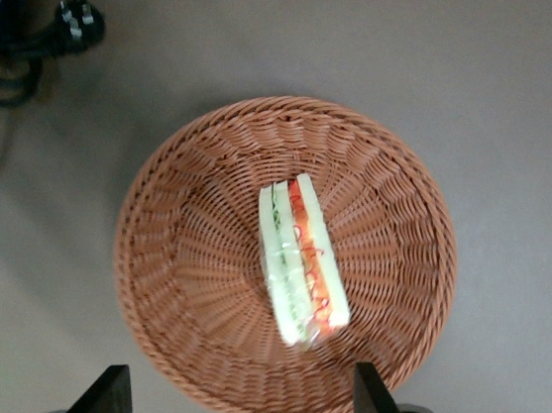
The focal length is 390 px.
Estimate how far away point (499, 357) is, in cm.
38.8
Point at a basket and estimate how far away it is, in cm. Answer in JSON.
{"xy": [190, 279], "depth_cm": 37.0}
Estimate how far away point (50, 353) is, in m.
0.41
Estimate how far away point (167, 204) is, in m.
0.34
